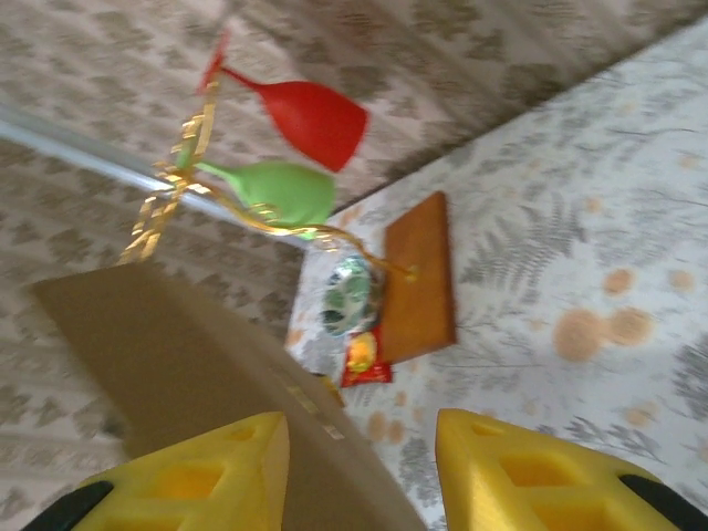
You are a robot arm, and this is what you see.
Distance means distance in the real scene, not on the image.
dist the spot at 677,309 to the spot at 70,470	89.1 cm.
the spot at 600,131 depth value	41.4 cm.
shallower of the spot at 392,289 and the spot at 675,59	The spot at 675,59.
